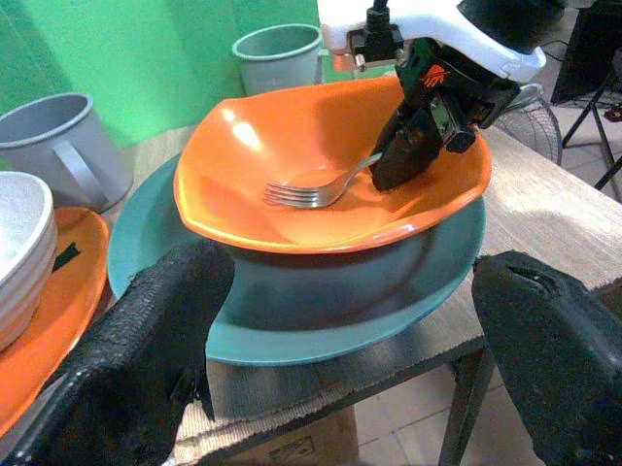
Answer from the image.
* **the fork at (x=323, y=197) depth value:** 27.8 cm
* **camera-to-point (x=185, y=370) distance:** 7.4 cm
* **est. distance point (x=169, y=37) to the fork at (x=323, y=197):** 23.1 cm
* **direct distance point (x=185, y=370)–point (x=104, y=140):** 30.4 cm
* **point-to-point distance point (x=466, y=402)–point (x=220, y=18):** 47.6 cm
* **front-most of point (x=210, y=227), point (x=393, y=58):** Point (x=393, y=58)
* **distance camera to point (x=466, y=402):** 44.5 cm
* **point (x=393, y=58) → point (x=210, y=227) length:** 11.2 cm
